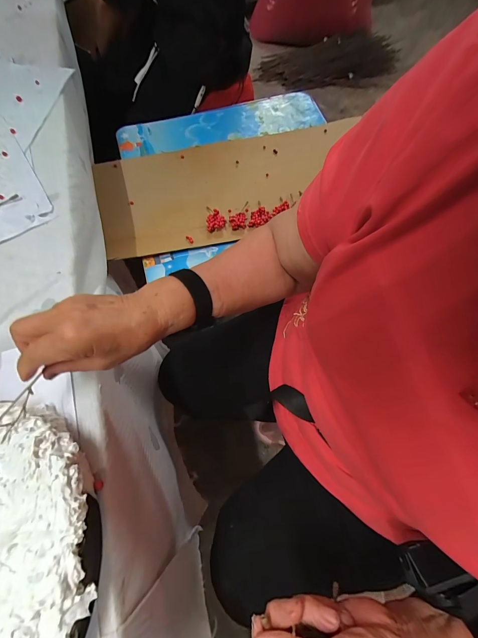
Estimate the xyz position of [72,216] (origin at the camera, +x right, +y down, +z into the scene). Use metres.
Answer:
(-0.260, -0.160, 0.440)

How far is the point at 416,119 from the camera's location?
158mm

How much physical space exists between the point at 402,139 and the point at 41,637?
16.44 inches

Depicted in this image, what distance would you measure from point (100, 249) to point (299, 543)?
1.888 feet

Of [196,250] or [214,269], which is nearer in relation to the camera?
[214,269]

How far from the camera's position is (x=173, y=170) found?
2.467 feet

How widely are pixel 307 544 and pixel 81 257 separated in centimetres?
54.9

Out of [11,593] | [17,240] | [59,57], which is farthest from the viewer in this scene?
[59,57]

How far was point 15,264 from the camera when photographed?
40.7 centimetres

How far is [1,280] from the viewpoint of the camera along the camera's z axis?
0.397 metres

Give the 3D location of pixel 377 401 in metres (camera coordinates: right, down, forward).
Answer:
(0.107, 0.063, 0.219)

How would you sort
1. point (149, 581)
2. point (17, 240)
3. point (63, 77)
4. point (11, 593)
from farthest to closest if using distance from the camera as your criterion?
point (63, 77) > point (17, 240) > point (149, 581) > point (11, 593)

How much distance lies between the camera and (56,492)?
246 mm

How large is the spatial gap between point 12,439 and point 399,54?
295.1 centimetres

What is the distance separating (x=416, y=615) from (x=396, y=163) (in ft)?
1.088

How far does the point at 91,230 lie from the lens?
49.0cm

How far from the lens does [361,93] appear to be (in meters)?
1.837

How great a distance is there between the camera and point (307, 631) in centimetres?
21.7

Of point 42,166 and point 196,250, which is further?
point 196,250

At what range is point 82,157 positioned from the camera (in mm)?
559

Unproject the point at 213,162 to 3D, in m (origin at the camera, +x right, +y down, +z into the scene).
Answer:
(-0.070, -0.430, 0.772)

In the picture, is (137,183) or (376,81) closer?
(137,183)

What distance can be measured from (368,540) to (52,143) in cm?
78.6
